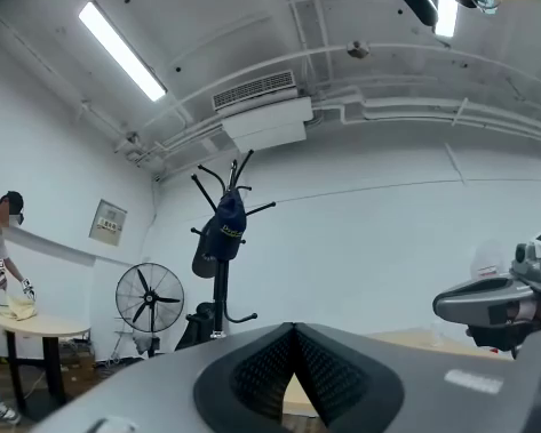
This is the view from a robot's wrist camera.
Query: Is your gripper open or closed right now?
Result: The fingers meet at their far tips, so it looks closed.
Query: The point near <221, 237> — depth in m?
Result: Estimated at 0.60 metres.
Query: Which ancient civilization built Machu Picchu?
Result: The Inca
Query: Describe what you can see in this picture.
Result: A white-walled room with a ceiling air conditioner, a coat rack, a black fan and a person beside a round table at the left, with part of a robot at the right and dark gripper fingers at the bottom.
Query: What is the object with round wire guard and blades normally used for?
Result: It is a fan, used to move air and keep people cool.
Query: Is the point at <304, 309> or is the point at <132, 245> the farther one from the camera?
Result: It would be the point at <132, 245>.
